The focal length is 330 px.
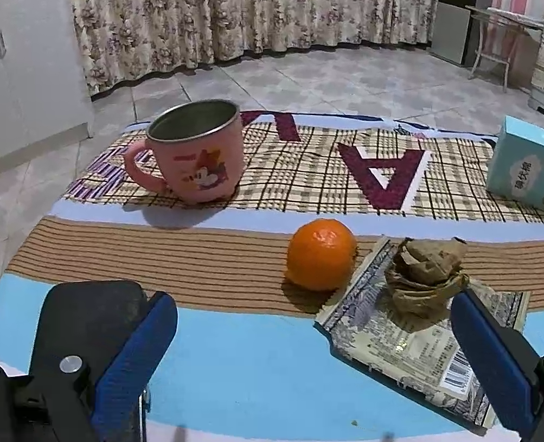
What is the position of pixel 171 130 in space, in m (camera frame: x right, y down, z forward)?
(-0.090, -0.078, 0.280)

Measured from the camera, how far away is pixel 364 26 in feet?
7.54

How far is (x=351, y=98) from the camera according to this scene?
5.372 feet

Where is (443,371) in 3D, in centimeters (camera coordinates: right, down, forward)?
(9.6, 8.9, 16.1)

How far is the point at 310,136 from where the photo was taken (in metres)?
0.37

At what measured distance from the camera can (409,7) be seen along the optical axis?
2.23 meters

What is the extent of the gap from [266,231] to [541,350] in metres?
0.23

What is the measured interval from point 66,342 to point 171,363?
0.228 feet

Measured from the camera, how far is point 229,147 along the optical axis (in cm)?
25.6

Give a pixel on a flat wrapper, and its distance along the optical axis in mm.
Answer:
(415, 344), 178 mm

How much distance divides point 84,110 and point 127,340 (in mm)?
1712

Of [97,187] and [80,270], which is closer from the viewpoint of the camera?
[80,270]

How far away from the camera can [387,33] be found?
2.37 meters

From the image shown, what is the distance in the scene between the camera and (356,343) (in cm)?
18.1

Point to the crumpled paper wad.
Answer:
(426, 281)

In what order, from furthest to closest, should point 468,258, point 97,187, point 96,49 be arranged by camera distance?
point 96,49, point 97,187, point 468,258

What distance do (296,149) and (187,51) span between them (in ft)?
6.55

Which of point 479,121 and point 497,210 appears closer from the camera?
point 497,210

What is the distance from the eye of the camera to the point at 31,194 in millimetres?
1143
